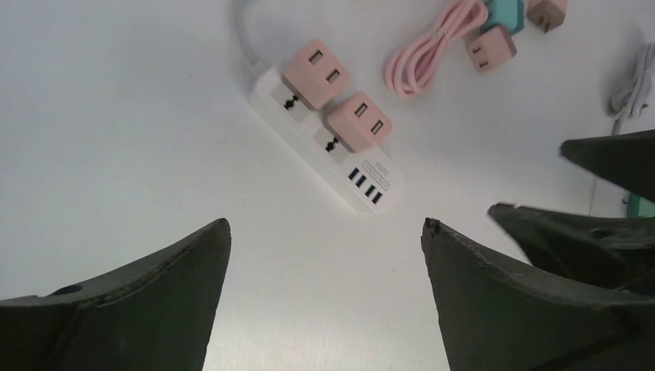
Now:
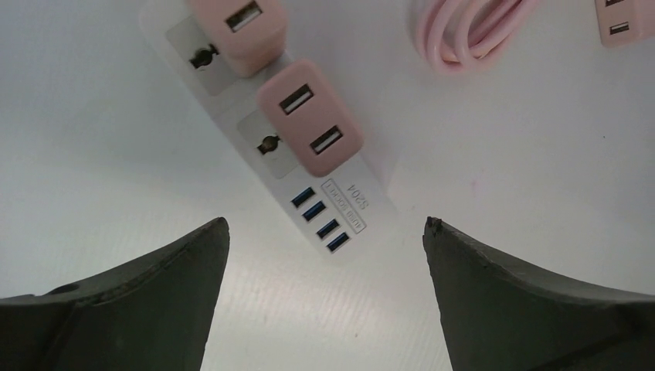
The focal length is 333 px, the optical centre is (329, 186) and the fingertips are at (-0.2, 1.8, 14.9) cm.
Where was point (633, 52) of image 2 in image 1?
[494, 75]
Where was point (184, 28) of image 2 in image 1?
[279, 90]
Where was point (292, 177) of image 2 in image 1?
[345, 162]
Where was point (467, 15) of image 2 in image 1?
[412, 64]
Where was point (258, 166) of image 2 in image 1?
[327, 159]
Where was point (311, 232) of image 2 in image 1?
[362, 193]
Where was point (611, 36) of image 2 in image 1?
[480, 68]
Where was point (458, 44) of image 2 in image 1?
[410, 80]
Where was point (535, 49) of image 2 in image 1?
[446, 79]
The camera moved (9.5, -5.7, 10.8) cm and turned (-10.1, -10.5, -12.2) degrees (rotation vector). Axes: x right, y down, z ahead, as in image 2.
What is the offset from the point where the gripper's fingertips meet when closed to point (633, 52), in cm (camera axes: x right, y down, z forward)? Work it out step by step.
Match in image 1: (494, 75)
Lens distortion: small
Corrected for the turn = (494, 75) rotated by (10.1, 10.5, 12.2) degrees = (628, 39)
Shift in y = 39 - 52 = -13 px
Pixels from centre = 39 - 186 = -147 px
Depth = (focal length * move down - pixels from centre * move ahead) / shift = (333 * (-5.7) - (-147) * 10.8) / (-13) = (-1898.1 - (-1587.6)) / (-13) = -310.5 / (-13) = 23.9 cm
Right of the camera ~ 22.1 cm
Down from the camera ~ -9.7 cm
From the fingertips = (right, down, depth) - fingertips = (22.1, -9.7, 23.9) - (-0.2, 1.8, 14.9) = (22.3, -11.5, 9.0) cm
Between the fingers? no
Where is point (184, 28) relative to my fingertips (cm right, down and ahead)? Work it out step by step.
Match in image 1: (279, 90)
Lens distortion: small
Corrected for the turn = (279, 90) rotated by (10.1, 10.5, 12.2) degrees = (368, 21)
Shift in x = 368 - 184 = 184 px
Pixels from centre = 368 - 329 = 39 px
Depth = (focal length * move right - pixels from centre * move ahead) / shift = (333 * 9.5 - 39 * 10.8) / 184 = (3163.5 - 421.2) / 184 = 2742.3 / 184 = 14.9 cm
Right of the camera = (x - centre x) * depth / focal length = (184 - 329) * 14.9 / 333 = -6.5 cm
Down from the camera = (y - centre y) * depth / focal length = (28 - 186) * 14.9 / 333 = -7.1 cm
From the fingertips = (right, down, depth) - fingertips = (-6.5, -7.1, 14.9) - (-0.2, 1.8, 14.9) = (-6.3, -8.9, 0.0) cm
Between the fingers? no
